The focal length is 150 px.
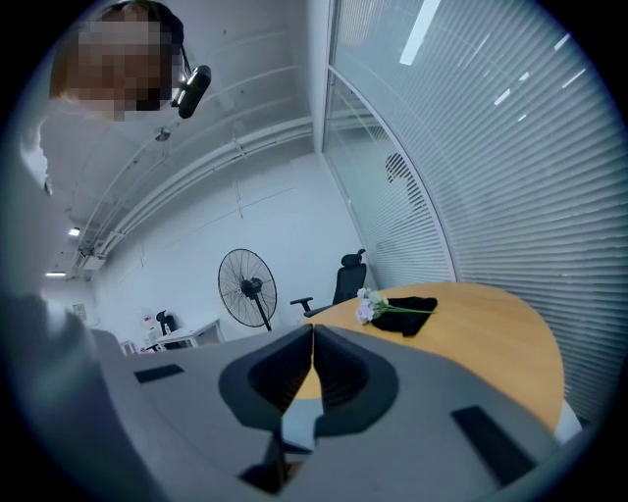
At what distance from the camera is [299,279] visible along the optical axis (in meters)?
1.88

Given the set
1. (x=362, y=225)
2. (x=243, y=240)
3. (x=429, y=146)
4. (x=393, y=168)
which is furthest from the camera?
(x=243, y=240)

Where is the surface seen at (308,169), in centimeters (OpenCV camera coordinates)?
(-10.4, -122.6, 203.6)

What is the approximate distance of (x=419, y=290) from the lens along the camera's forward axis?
0.64 metres

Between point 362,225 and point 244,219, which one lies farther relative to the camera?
point 244,219

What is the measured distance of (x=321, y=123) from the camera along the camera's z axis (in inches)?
53.85

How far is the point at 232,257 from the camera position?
133.2 cm

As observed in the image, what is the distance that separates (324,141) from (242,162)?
138.9 cm

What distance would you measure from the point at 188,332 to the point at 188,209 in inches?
75.40

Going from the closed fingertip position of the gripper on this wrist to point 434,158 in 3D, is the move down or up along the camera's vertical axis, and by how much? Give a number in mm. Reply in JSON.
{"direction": "up", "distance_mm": 450}

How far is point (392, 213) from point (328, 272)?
114.4cm

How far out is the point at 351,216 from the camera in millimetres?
1797

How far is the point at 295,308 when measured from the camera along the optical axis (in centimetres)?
185.7

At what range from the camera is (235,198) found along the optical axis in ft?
6.55

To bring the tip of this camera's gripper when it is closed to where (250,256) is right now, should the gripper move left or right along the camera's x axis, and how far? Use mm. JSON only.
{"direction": "left", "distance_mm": 619}

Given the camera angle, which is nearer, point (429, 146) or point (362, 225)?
point (429, 146)

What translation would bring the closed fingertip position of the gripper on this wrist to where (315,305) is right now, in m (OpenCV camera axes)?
(0.006, 0.666, 1.747)

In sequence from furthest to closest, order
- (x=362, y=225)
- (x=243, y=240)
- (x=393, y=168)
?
(x=243, y=240) → (x=362, y=225) → (x=393, y=168)

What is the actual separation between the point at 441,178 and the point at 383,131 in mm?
455

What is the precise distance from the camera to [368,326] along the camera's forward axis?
0.53m

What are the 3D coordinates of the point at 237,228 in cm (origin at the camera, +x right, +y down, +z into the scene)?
(-111.1, -31.2, 194.9)

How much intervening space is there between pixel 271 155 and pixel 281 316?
2.45 meters

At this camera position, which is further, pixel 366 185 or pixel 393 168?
pixel 366 185

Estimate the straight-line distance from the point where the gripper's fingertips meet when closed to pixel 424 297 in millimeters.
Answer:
676

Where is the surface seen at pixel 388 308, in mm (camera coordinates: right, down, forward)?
(290, 232, 531)

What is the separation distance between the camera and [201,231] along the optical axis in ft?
6.36

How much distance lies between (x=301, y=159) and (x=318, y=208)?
2.913ft
